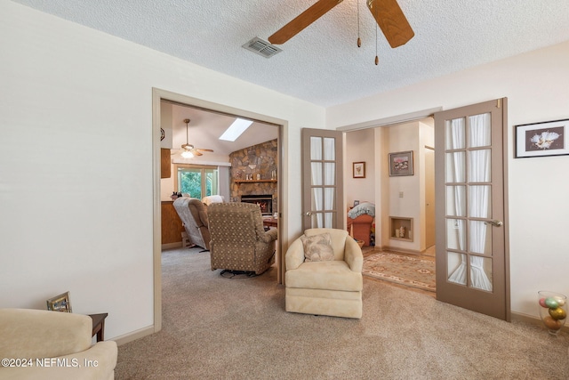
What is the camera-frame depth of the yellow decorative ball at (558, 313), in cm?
214.5
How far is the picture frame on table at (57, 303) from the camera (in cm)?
170.1
